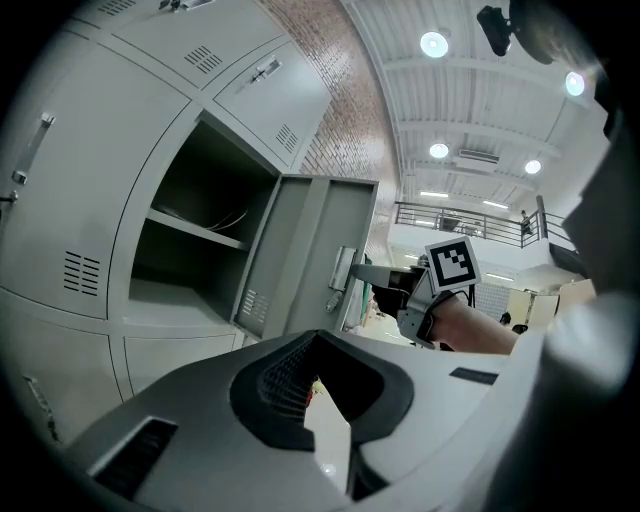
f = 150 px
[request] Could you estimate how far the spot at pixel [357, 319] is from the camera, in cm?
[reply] Roughly 97.6 centimeters.
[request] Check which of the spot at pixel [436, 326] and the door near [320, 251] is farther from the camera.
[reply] Looks like the door near [320, 251].
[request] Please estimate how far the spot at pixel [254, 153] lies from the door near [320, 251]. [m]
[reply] I'd say 0.283 meters.
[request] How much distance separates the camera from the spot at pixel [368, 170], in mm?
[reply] Close to 2104 millimeters.
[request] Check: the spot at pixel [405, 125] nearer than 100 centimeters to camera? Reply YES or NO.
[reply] NO
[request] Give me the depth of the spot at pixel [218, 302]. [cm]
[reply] Maybe 42.0 centimeters.
